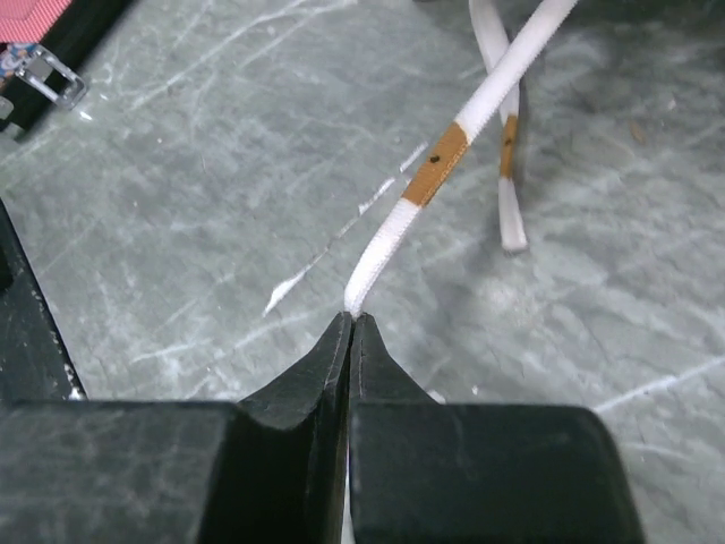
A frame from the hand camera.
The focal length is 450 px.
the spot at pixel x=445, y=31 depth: 22.9 centimeters
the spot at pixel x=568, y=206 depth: 17.7 centimeters
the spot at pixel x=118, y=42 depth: 33.9 centimeters
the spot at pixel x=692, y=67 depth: 17.8 centimeters
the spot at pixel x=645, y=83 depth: 18.3 centimeters
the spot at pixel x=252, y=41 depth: 28.2 centimeters
